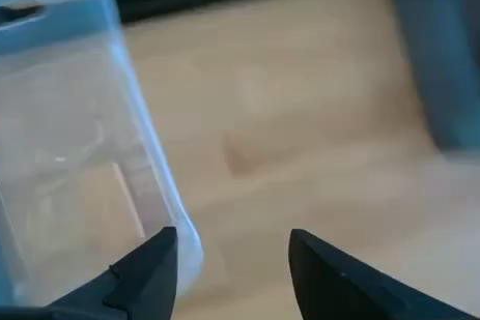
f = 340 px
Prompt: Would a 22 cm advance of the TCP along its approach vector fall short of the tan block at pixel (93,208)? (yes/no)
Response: No

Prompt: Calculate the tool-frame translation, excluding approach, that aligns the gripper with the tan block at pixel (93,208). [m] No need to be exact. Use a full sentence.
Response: It's 0.10 m to the left and 0.05 m down in the gripper's frame.

